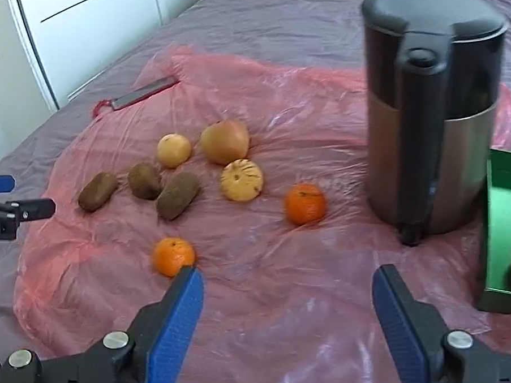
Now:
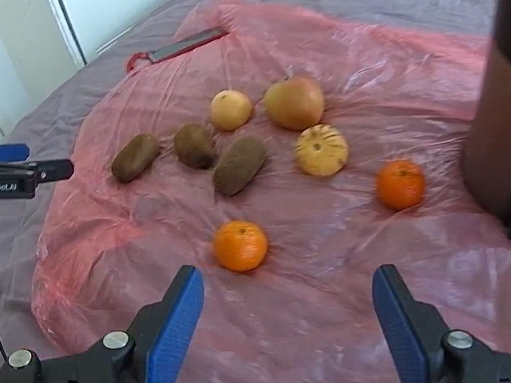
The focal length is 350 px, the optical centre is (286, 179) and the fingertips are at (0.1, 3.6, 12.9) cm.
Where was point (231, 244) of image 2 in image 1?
[164, 255]
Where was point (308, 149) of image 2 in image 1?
[229, 179]
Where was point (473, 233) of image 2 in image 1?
[364, 240]
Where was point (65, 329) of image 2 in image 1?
[39, 325]
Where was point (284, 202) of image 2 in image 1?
[211, 222]
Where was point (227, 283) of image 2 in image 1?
[162, 285]
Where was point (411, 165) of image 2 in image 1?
[313, 187]
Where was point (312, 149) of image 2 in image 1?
[232, 179]
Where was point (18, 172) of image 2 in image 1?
[0, 214]
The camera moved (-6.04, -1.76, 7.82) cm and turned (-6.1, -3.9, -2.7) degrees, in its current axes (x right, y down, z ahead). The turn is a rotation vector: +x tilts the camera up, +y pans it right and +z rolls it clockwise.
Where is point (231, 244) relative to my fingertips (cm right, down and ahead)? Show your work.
In image 1: (164, 255)
Lens distortion: too large to triangulate
Depth ≈ 28.3 cm
Right of the camera ≈ -4.6 cm
Down from the camera ≈ 5.3 cm
From the fingertips = (right, down, depth) - fingertips = (-4.6, 5.3, 28.3) - (0.1, 3.6, 12.9) = (-4.7, 1.7, 15.4) cm
Between the fingers? no
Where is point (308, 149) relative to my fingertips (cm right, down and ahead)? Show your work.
In image 1: (229, 179)
Lens distortion: small
Without the rotation = (229, 179) rotated by (6.1, 3.9, 2.7) degrees = (254, 140)
Parallax in x = 254 - 308 = -54 px
Pixels from centre = 254 - 286 = -32 px
Depth = (focal length * move right - pixels from centre * move ahead) / parallax = (350 * (-6.04) - (-32) * 7.82) / (-54) = (-2114 - (-250.24)) / (-54) = -1863.76 / (-54) = 34.5 cm
Right of the camera ≈ 2.1 cm
Down from the camera ≈ -3.1 cm
From the fingertips = (right, down, depth) - fingertips = (2.1, -3.1, 34.5) - (0.1, 3.6, 12.9) = (2.0, -6.7, 21.6) cm
Between the fingers? no
